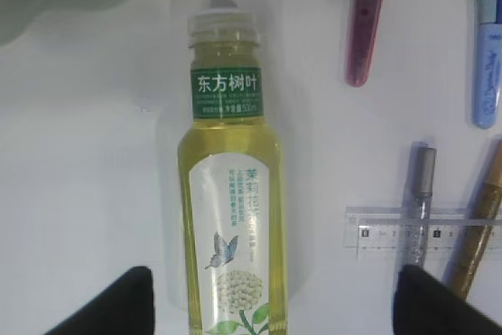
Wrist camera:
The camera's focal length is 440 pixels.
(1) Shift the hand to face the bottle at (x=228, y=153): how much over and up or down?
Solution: 0.9 in left / 0.0 in up
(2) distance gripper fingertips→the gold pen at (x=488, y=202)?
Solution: about 9.5 in
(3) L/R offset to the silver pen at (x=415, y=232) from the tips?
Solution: 3.9 in right
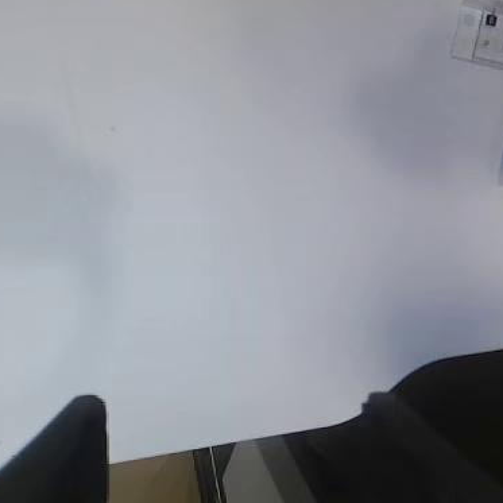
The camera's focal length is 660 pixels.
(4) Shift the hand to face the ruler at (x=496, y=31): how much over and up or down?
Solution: 5.2 in right / 2.5 in up
